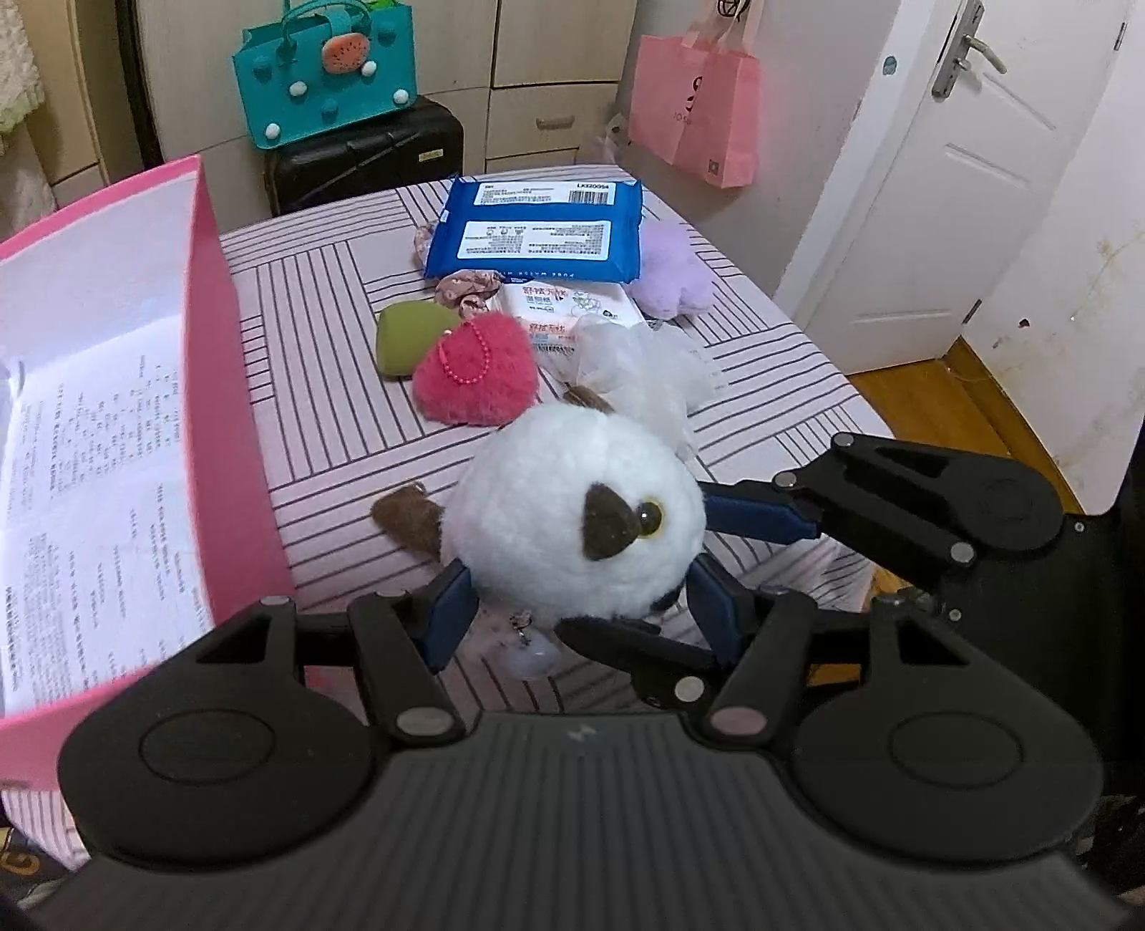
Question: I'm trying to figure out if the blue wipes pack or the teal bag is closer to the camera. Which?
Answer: The blue wipes pack.

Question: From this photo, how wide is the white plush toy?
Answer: Around 64 mm.

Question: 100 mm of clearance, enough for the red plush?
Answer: Yes.

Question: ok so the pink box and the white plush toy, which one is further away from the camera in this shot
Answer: The pink box.

